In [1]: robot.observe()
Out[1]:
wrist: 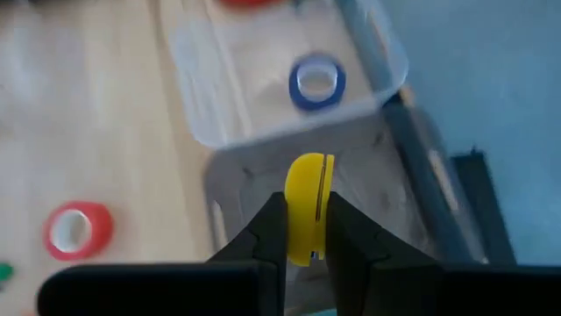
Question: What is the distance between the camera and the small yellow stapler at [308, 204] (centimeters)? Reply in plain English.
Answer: Close to 10.1 centimetres.

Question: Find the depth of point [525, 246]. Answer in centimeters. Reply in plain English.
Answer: 27.5 centimetres from the camera.

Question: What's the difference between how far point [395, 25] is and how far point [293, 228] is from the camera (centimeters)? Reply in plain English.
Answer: by 24.8 centimetres

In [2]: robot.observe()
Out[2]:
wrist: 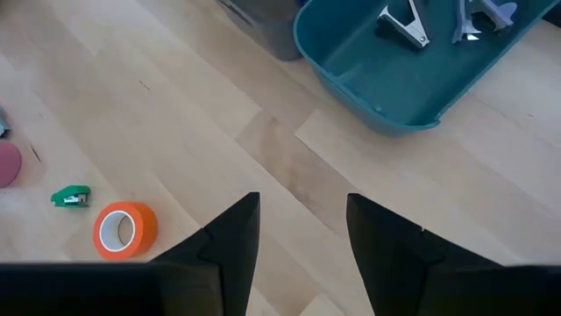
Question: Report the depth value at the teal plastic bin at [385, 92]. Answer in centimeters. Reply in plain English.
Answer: It's roughly 28.9 centimetres from the lens.

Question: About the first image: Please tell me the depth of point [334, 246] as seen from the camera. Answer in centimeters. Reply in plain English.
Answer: 8.5 centimetres.

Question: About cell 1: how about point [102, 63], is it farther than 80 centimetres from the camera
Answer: No.

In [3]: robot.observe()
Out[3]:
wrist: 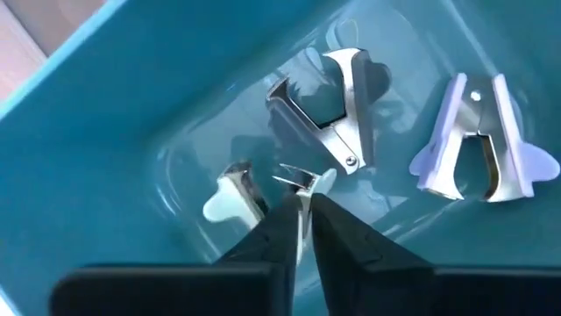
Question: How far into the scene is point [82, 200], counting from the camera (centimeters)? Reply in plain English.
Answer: Close to 11.3 centimetres.

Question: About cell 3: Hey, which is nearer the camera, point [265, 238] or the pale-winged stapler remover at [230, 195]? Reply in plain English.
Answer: I'd say point [265, 238].

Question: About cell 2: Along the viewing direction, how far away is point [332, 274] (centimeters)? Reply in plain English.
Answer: Approximately 27.0 centimetres.

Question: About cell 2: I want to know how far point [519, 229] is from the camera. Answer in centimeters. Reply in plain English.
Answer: 24.5 centimetres.

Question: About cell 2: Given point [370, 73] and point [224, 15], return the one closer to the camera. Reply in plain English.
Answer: Closer: point [370, 73]

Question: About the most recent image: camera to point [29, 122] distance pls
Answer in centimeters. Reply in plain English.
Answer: Depth: 8.3 centimetres.

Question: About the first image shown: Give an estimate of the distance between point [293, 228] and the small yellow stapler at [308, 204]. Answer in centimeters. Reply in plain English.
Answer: Estimated: 1.0 centimetres.

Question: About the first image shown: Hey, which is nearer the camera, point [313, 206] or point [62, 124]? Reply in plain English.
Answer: Point [313, 206].

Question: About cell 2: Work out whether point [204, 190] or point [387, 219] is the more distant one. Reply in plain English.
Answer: Point [204, 190] is further away.

